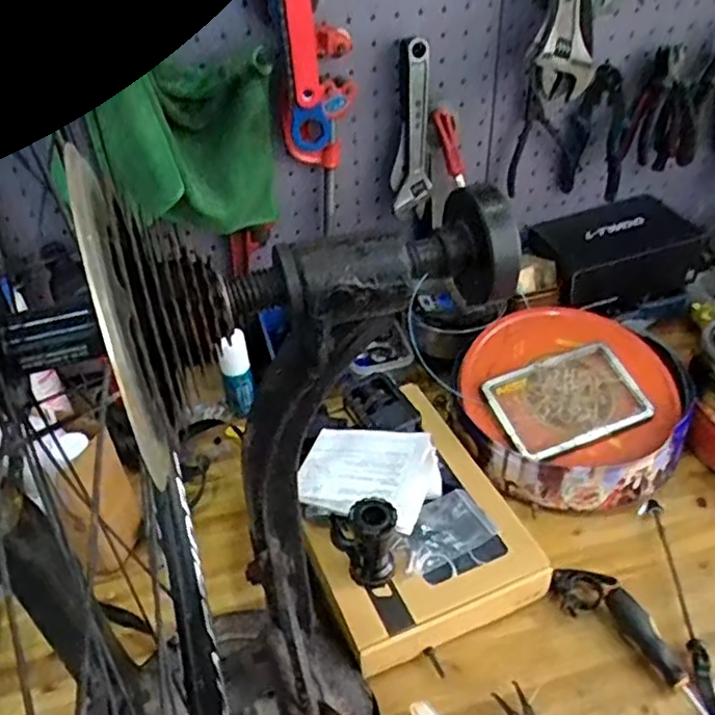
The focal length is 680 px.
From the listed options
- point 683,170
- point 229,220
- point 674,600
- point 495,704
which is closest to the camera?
point 495,704

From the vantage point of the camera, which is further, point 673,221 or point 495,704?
point 673,221

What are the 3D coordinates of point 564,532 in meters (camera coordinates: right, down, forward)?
(0.248, 0.209, 0.815)

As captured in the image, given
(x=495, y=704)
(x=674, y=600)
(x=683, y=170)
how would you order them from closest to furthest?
(x=495, y=704)
(x=674, y=600)
(x=683, y=170)

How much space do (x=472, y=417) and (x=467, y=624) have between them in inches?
9.78

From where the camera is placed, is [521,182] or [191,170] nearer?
[191,170]

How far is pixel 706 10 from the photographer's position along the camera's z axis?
86.4 centimetres

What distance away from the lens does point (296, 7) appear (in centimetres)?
72.8

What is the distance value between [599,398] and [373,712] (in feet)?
1.538

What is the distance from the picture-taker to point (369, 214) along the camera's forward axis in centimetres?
96.8

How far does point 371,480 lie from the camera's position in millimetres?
728

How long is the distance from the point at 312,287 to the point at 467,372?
619 millimetres

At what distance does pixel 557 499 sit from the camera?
816mm

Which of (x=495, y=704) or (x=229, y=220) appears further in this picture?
(x=229, y=220)

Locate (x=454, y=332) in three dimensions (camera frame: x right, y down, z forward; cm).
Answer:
(14.1, -3.7, 98.9)

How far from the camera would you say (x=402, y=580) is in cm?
70.6

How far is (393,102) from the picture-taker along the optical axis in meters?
0.865

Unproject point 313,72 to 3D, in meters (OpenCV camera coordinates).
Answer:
(-0.050, -0.325, 0.778)

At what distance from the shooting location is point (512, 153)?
96.6 centimetres

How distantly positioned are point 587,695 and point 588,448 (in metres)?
0.282

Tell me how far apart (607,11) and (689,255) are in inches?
14.25

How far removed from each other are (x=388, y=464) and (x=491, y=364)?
0.252 m

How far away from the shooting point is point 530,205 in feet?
3.385
